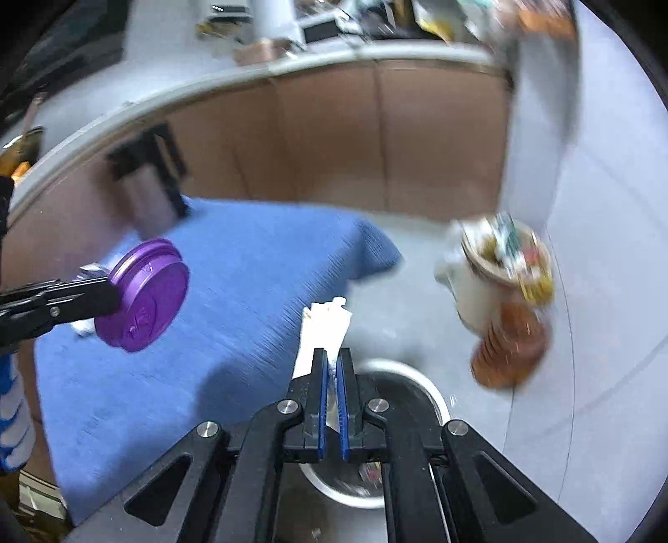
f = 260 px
Input: distance camera the spot at pixel (301, 109)
No need to be exact.
Output: 85 cm
Input: What distance separates the spot at pixel (518, 350) from the spot at pixel (388, 356)? No need to be exact.
Output: 37 cm
Input: What's the depth of the spot at pixel (423, 218) in this frame? No need to be exact.
Output: 98 cm
Input: Who's farther from the camera here, the spot at pixel (273, 410) or the spot at pixel (518, 350)?
Output: The spot at pixel (518, 350)
